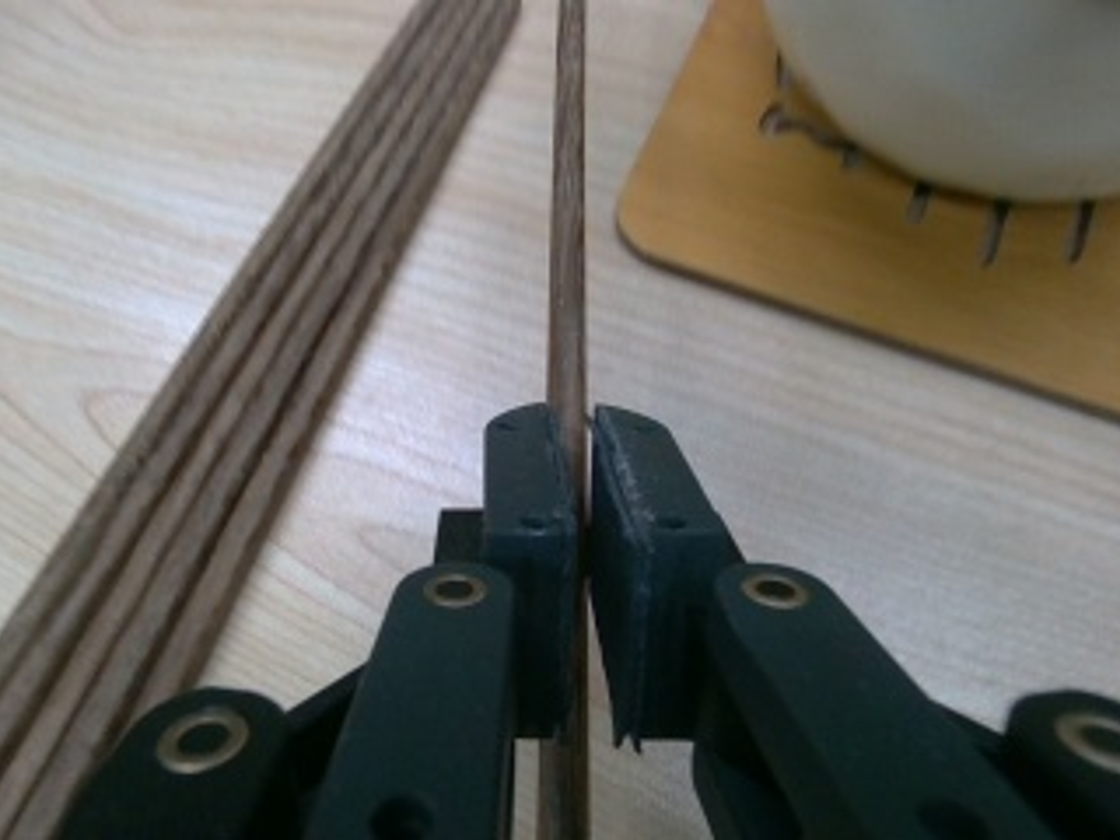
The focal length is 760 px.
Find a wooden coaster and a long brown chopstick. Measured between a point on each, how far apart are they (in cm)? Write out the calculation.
Wooden coaster: at (1111, 330), depth ~ 14.2 cm
Long brown chopstick: at (124, 607), depth ~ 13.8 cm
Offset across the image ~ 19.1 cm
Depth offset = 14.2 - 13.8 = 0.4 cm
Total distance = sqrt(offset across the image**2 + depth offset**2) = sqrt(19.1**2 + 0.4**2) = 19.1 cm
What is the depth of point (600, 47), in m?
0.184
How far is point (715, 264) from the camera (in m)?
0.155
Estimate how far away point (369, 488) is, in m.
0.147
